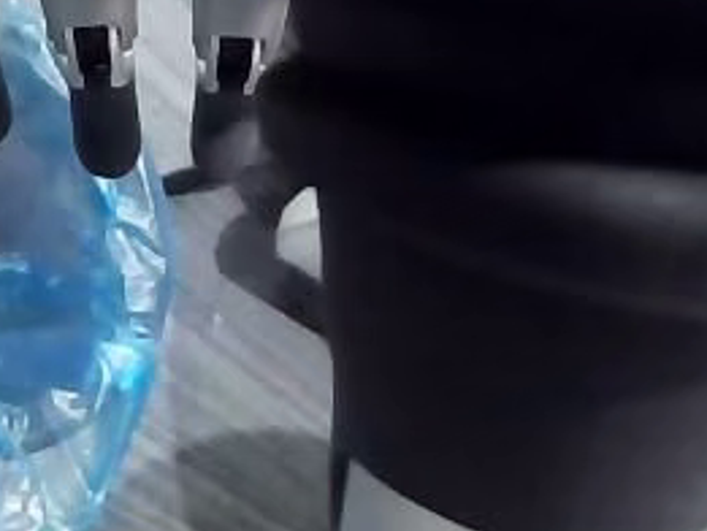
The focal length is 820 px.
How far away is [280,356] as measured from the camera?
82.4cm

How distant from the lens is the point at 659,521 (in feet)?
0.23

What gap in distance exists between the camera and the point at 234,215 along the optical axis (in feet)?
2.60

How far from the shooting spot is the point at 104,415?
0.41m

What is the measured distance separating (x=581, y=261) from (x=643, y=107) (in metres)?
0.01

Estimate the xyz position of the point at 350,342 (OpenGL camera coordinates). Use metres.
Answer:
(0.000, -0.007, -0.072)

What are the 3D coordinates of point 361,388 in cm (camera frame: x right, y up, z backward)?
(0.1, -1.1, -7.3)

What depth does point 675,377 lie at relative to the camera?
64 mm

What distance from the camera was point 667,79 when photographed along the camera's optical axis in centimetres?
5.5

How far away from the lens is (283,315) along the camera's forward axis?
830mm

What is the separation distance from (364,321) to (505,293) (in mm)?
13

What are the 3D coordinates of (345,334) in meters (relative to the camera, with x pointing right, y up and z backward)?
(-0.001, -0.006, -0.073)

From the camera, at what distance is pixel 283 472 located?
0.82m

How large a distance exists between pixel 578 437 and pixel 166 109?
72.3cm

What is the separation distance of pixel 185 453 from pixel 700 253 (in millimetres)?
725

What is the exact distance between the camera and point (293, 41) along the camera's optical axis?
0.07 meters
